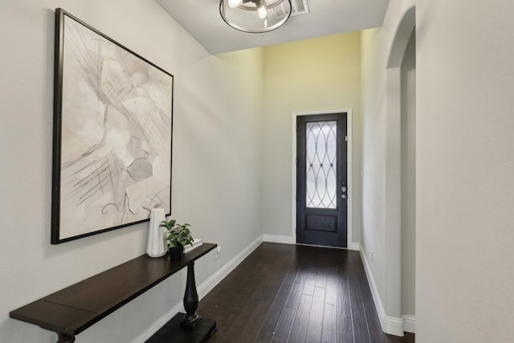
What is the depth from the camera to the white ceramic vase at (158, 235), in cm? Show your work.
Opposite edges: (157, 207), (157, 257)
True size across the line of sight ~ 36.3 cm
Size in the image = 257 - 207 = 50 px
Focal length ~ 250 px
Distance from the camera = focal length * true size / size in the image = 250 * 36.3 / 50 = 181.5 cm
